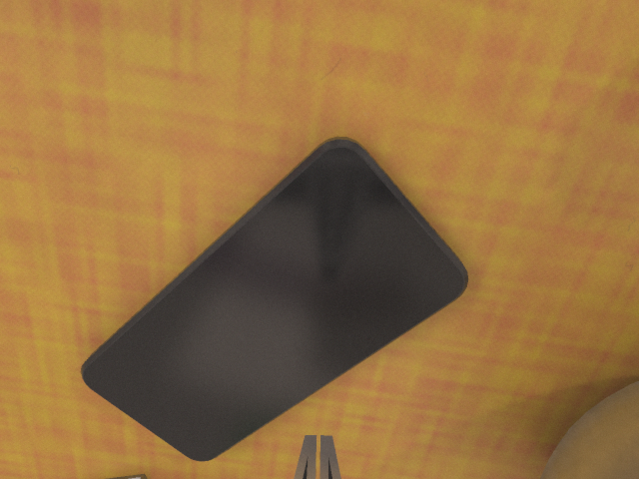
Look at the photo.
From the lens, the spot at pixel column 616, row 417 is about twelve centimetres away.
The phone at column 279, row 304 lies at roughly thirteen centimetres from the camera.
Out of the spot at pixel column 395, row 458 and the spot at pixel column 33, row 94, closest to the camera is the spot at pixel column 33, row 94.
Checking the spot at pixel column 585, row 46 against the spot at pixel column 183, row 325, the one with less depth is the spot at pixel column 585, row 46.
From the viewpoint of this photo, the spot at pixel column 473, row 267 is thirteen centimetres away.
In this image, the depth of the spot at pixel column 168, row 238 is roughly thirteen centimetres.
